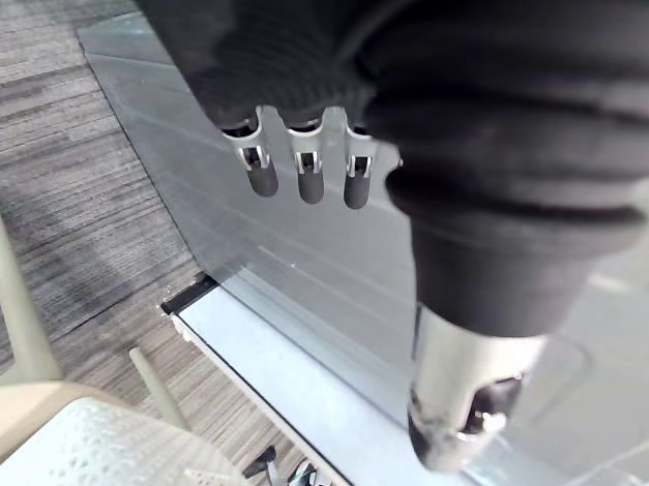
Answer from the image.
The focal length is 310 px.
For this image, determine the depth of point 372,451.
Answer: 18.0in.
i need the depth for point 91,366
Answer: 26.1in.
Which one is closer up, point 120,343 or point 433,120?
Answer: Point 433,120.
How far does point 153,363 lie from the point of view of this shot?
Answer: 30.5in.
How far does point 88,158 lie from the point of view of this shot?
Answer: 21.0in.
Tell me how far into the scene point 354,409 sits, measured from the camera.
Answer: 19.9in.
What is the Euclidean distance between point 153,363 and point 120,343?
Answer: 4.5in.
